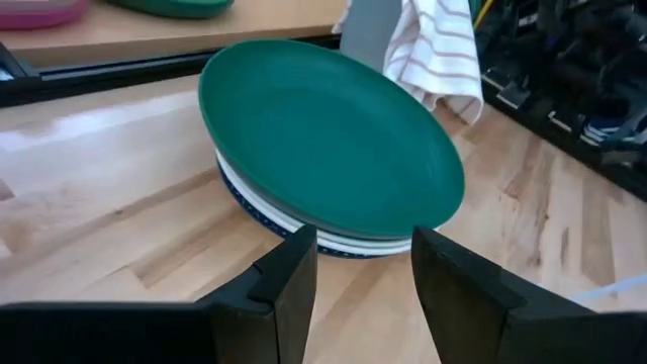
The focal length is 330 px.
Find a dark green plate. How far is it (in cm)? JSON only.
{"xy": [329, 137], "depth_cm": 34.5}
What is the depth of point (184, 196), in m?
0.266
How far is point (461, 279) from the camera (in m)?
0.072
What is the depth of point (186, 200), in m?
0.264
